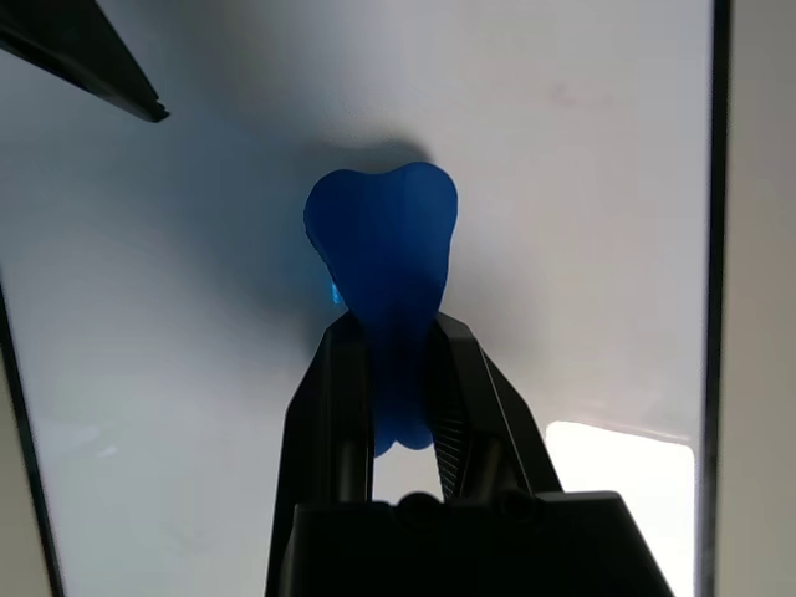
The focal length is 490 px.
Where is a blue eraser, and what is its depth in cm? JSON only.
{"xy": [379, 266], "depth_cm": 12.5}
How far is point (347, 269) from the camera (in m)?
0.123
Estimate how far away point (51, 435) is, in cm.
15.9
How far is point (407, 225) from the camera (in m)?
0.125
